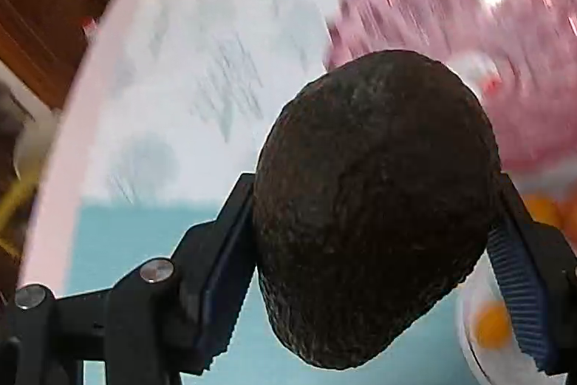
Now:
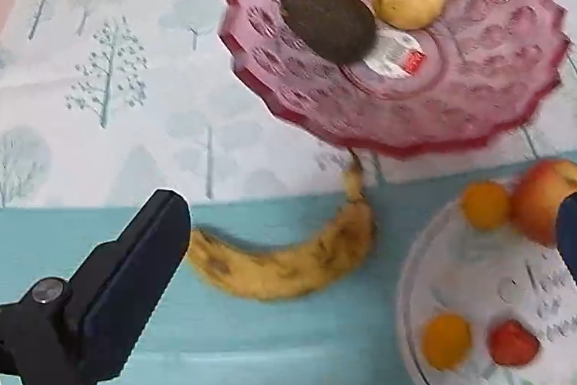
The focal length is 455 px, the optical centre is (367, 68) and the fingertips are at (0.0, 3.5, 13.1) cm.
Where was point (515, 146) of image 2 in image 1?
[573, 166]
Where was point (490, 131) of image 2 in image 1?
[550, 152]
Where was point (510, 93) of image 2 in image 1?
[570, 119]
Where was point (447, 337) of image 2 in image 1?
[494, 323]
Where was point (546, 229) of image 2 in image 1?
out of view
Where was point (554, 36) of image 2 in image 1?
out of view
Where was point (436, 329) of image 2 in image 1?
[486, 317]
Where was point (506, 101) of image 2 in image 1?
[566, 126]
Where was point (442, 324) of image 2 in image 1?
[492, 313]
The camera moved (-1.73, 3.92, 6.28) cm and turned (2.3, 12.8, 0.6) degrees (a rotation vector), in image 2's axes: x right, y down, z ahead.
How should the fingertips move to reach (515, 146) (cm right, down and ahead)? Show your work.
Same point in image 1: (573, 166)
Lens distortion: too large to triangulate
Depth by eye ≈ 35.0 cm
Right of the camera ≈ 11.9 cm
Down from the camera ≈ 6.3 cm
Offset = (right, down, depth) − fingertips = (11.9, 6.3, 35.0) − (0.0, 3.5, 13.1) = (11.9, 2.8, 21.9) cm
Between the fingers? no
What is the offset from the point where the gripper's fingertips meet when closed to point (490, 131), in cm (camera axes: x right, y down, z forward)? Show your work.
Same point in image 1: (550, 152)
Lens distortion: too large to triangulate
Depth by eye ≈ 27.8 cm
Right of the camera ≈ 7.7 cm
Down from the camera ≈ 3.9 cm
Offset = (right, down, depth) − fingertips = (7.7, 3.9, 27.8) − (0.0, 3.5, 13.1) = (7.7, 0.4, 14.7) cm
Between the fingers? no
